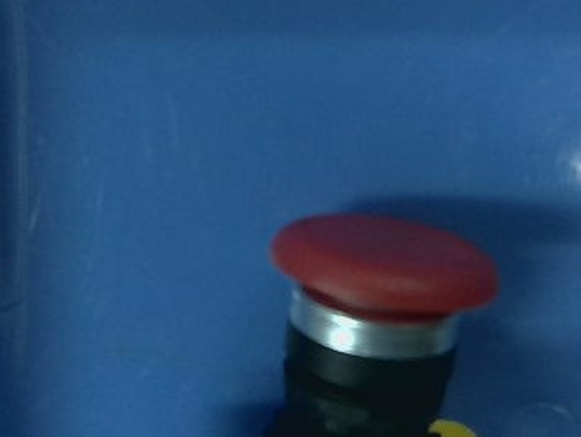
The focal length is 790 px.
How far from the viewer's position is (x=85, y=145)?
15.0 cm

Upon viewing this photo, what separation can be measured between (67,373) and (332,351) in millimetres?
57

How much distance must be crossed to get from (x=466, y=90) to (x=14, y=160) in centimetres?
8.7

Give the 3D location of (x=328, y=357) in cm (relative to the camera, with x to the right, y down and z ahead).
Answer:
(0.6, 2.4, 13.4)

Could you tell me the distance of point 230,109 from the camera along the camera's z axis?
149 mm

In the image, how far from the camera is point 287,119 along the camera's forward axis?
0.149 m

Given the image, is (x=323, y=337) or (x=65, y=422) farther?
(x=65, y=422)

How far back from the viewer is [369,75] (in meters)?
0.148

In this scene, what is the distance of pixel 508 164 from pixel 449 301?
3.5 centimetres

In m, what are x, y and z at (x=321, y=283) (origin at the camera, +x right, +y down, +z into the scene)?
(0.005, 0.011, 0.131)

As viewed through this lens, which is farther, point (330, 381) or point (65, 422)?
point (65, 422)

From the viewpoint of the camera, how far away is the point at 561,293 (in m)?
0.154

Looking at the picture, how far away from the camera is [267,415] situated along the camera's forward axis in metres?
0.159

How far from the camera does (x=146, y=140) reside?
0.150 m

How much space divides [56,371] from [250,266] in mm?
44

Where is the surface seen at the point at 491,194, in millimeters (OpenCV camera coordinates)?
(39, -5, 151)

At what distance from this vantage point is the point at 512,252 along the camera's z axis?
0.502 ft

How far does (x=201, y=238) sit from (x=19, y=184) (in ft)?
0.118

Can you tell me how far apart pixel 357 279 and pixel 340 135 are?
0.109ft

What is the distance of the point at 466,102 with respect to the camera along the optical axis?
0.148 m
